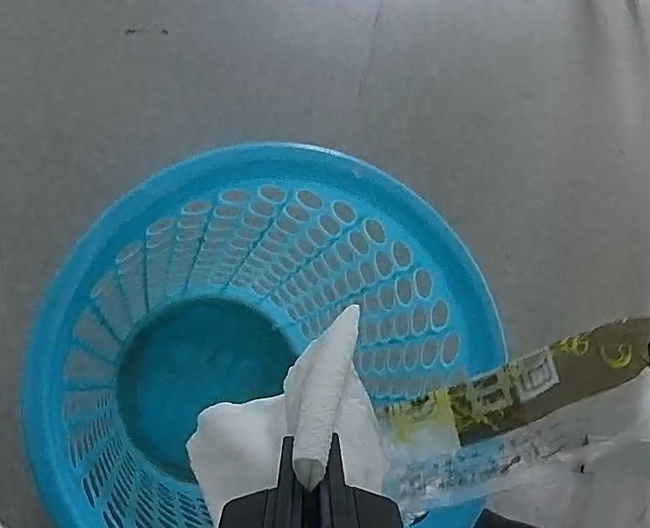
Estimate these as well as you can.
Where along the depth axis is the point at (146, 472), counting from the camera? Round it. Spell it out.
Forty-two centimetres

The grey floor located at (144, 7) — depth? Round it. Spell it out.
Fifty-four centimetres

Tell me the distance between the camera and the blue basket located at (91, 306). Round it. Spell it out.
Twenty-seven centimetres

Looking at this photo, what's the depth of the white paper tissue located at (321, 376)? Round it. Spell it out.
Fourteen centimetres

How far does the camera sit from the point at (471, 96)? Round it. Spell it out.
Sixty-nine centimetres

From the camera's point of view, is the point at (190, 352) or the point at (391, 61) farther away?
The point at (391, 61)

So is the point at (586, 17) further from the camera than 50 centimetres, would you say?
Yes

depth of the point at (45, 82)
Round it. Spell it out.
Forty-nine centimetres

